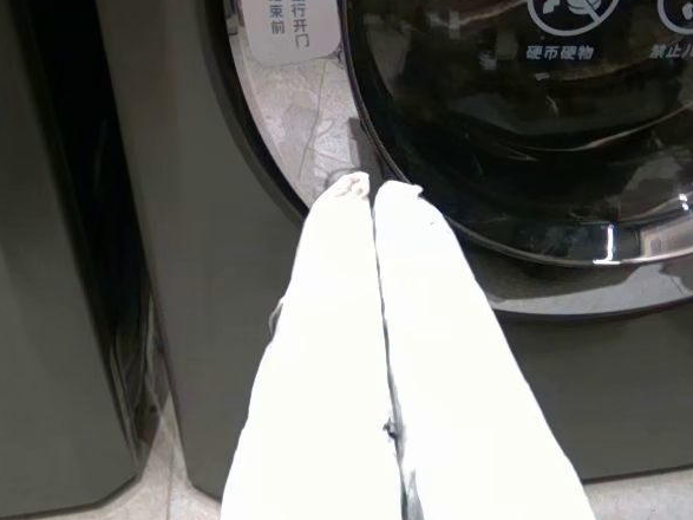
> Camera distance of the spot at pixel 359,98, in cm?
45.8
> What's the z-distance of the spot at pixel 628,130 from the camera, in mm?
522
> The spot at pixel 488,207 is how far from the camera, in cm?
53.8
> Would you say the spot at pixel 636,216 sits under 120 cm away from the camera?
Yes
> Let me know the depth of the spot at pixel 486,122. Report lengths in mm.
502
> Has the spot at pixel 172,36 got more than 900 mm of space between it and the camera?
No
